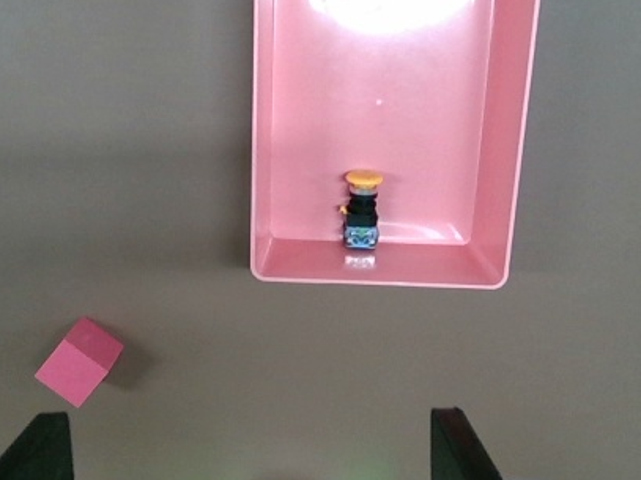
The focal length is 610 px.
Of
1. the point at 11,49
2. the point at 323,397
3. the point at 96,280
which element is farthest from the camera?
the point at 323,397

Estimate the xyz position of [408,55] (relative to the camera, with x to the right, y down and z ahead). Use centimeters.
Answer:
(8.9, -18.7, 61.1)

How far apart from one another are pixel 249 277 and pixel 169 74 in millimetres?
238

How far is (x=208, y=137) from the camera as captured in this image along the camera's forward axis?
639 mm

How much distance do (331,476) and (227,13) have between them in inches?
21.93

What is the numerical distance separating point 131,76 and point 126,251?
0.194m

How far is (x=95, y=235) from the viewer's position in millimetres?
672

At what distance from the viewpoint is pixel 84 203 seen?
2.169 feet

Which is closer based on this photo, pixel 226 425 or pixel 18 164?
pixel 18 164

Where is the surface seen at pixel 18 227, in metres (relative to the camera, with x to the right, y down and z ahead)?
(-0.341, -0.014, 0.670)

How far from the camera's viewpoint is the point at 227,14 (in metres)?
0.599

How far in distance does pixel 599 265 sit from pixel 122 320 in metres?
0.541

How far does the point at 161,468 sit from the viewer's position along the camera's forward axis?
768mm

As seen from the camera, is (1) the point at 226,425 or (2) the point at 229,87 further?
(1) the point at 226,425

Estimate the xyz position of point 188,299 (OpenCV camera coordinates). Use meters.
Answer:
(-0.152, 0.068, 0.697)

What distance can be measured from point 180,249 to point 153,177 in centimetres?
8.7

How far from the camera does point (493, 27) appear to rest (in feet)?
1.952

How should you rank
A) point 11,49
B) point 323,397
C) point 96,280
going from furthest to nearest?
point 323,397 → point 96,280 → point 11,49

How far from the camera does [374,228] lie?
2.091ft

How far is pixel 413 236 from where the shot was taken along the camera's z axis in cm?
67.3

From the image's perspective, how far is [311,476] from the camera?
30.34 inches

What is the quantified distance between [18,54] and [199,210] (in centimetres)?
25.0

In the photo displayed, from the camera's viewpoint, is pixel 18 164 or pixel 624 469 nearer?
pixel 18 164
